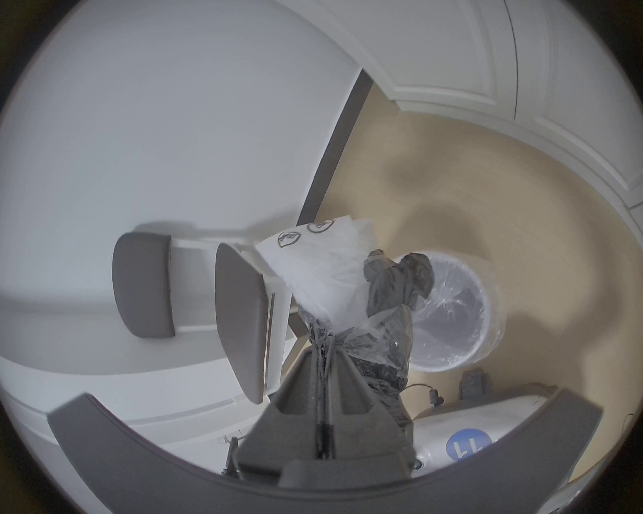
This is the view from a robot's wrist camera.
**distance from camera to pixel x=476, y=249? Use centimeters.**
approximately 37.7 cm

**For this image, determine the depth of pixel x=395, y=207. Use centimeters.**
approximately 55.0 cm

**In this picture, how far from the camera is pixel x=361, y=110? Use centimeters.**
approximately 61.7 cm

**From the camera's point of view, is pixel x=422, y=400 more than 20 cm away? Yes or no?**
yes

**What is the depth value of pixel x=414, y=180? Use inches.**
approximately 19.6 in

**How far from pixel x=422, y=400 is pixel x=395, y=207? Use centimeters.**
approximately 67.4 cm

